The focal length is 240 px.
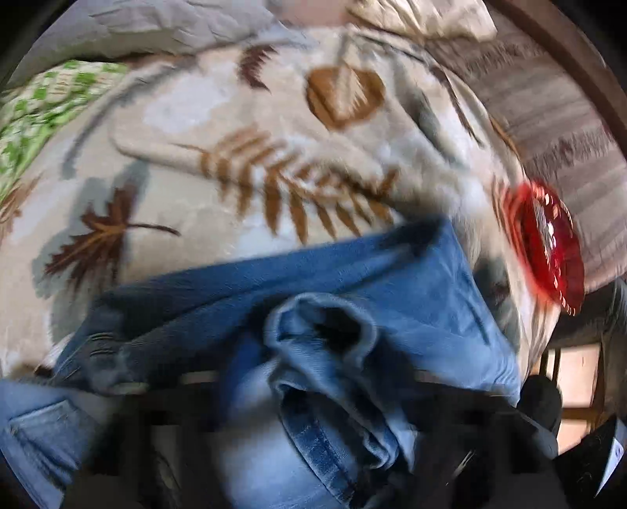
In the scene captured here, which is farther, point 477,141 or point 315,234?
point 477,141

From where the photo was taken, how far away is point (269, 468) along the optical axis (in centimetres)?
9.2

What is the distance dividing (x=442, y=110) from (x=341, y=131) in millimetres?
210

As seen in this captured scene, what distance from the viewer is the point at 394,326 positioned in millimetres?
112

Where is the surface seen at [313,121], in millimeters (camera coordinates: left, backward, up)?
(-1, -190, 135)

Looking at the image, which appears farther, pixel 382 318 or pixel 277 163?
pixel 277 163

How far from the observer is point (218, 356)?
96 mm

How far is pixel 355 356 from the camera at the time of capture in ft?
0.332

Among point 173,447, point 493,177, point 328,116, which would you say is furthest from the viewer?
point 493,177

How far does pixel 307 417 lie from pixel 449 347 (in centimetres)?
8.6

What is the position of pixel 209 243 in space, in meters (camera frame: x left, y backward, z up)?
(0.065, -0.142, 0.016)

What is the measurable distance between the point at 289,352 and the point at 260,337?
0.015 meters

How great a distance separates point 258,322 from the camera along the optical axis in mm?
109

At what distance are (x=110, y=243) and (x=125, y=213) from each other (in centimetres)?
2.5

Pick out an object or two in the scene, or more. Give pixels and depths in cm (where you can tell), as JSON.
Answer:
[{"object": "red dish", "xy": [549, 259]}, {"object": "rolled hem", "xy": [321, 325], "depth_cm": 11.2}, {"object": "leaf-patterned blanket", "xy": [188, 129], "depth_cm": 16.2}]

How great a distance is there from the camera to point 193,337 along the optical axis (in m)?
0.097

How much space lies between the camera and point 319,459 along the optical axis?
100 millimetres

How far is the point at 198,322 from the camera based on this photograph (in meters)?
0.101
